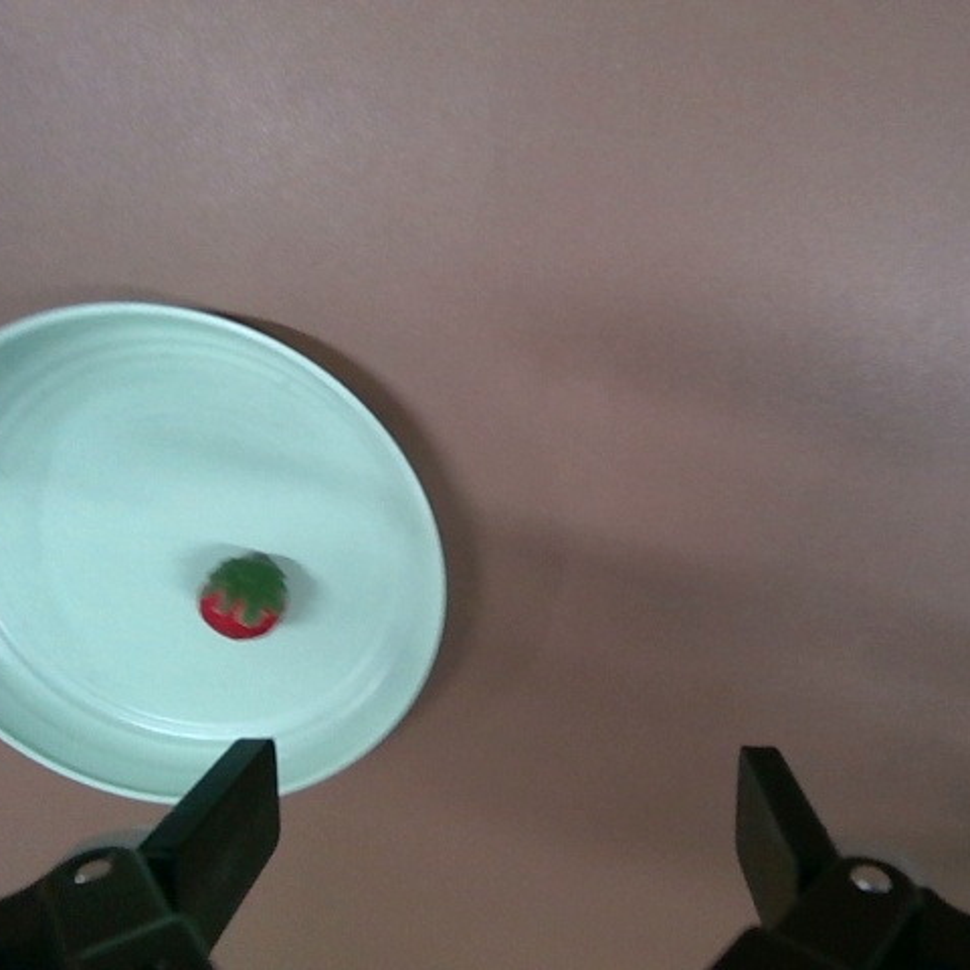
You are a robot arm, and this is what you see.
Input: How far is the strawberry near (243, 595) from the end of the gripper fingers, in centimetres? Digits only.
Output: 15.8
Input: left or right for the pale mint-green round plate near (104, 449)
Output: left
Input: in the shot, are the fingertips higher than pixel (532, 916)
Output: yes
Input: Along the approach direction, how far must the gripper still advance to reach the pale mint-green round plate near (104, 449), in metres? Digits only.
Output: 0.131
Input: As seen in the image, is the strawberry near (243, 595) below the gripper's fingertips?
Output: no
